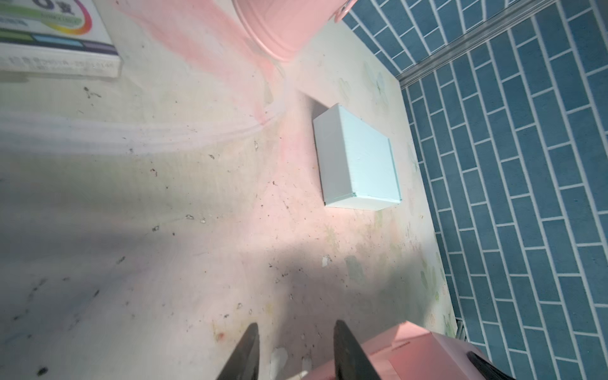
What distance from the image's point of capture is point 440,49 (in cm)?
62.9

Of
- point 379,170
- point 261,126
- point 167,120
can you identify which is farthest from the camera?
point 379,170

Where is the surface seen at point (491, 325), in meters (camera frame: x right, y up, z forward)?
(0.559, -0.312, 0.604)

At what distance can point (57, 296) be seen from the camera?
0.324ft

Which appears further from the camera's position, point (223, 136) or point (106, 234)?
point (223, 136)

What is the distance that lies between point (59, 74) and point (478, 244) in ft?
2.762

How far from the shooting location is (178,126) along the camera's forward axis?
0.154 meters

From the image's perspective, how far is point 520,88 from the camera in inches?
21.48

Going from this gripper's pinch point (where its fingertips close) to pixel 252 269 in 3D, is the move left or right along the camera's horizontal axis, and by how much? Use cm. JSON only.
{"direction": "left", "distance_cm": 3.4}

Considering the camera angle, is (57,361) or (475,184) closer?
(57,361)

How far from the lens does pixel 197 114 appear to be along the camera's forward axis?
0.166 metres

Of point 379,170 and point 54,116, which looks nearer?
point 54,116

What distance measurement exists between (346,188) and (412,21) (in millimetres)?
532

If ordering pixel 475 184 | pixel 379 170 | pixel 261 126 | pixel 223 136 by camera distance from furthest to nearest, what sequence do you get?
pixel 475 184, pixel 379 170, pixel 261 126, pixel 223 136

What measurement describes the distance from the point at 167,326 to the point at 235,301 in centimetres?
4.5

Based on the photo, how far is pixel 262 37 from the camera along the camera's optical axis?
0.741 ft

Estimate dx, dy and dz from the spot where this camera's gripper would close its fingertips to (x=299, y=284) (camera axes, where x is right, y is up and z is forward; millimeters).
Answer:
(4, -19, 112)

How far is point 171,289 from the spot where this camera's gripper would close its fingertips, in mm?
85

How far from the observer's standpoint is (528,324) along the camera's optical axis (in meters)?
0.554

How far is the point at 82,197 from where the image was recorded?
4.38 inches

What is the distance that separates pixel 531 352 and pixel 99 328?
89.1 cm

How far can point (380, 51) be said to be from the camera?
58.8cm

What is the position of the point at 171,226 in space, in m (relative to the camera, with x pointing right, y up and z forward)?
(-0.080, -0.011, 0.138)

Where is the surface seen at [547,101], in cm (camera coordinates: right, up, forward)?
(60.6, 24.1, 51.5)

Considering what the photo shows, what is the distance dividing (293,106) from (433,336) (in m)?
0.256

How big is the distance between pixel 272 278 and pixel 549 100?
770mm

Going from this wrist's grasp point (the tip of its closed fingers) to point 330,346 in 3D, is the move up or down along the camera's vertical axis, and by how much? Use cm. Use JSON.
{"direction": "down", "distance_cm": 8.3}
